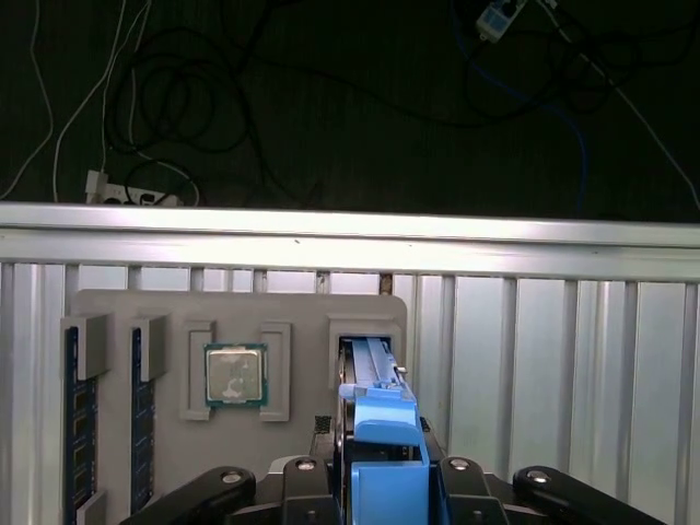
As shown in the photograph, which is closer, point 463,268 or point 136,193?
point 463,268

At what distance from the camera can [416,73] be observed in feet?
3.584

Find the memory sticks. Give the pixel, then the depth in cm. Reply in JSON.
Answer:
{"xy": [138, 428], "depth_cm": 24.6}

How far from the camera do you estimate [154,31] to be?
3.587ft

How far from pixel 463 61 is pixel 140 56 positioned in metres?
0.824

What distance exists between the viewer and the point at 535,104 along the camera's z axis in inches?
43.31

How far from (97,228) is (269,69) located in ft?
3.119

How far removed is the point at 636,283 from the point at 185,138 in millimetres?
1074

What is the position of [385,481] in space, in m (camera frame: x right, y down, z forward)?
(0.009, 0.056, 0.112)

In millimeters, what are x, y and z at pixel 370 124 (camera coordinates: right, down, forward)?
(51, -366, 1096)

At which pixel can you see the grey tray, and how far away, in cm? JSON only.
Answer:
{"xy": [294, 313], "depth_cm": 26.5}

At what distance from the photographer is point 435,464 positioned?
0.382 ft

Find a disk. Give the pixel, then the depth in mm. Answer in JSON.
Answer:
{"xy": [376, 411], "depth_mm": 128}

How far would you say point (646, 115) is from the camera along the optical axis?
1.108 metres

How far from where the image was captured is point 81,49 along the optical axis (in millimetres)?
1097

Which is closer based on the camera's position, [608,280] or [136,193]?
[608,280]

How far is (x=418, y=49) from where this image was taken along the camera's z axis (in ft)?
3.576

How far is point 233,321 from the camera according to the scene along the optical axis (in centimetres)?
26.3

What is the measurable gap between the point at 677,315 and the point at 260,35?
43.73 inches
